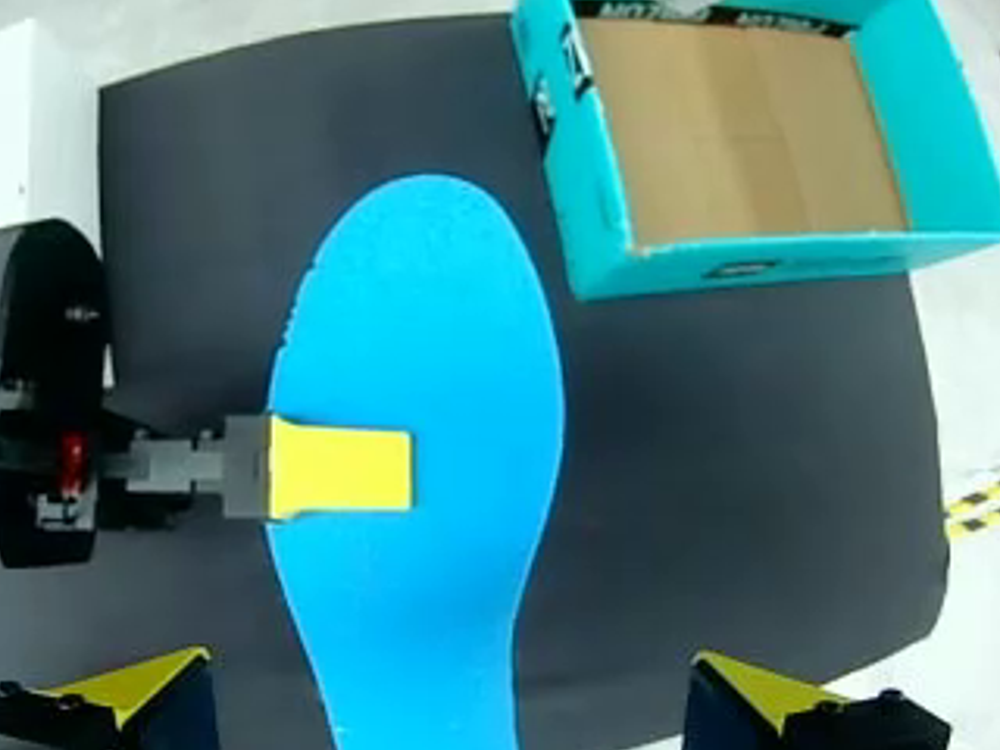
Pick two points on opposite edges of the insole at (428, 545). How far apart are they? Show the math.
True size ≈ 7.8 cm
Edge pixels: (270, 545), (535, 545)
Size in the image = 535 − 270 = 265 px
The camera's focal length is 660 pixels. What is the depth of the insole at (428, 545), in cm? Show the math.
Depth = focal length × true size / size in the image = 660 × 7.8 / 265 = 19.4 cm
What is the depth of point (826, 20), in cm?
52.4
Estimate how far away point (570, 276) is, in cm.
54.4
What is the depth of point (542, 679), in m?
0.547
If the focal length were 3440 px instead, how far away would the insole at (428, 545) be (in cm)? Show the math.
Depth = focal length × true size / size in the image = 3440 × 7.8 / 265 = 101.3 cm
